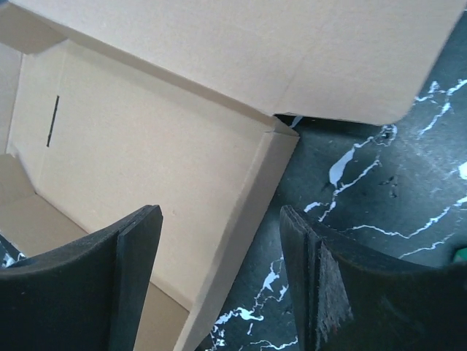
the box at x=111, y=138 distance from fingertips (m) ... 0.178
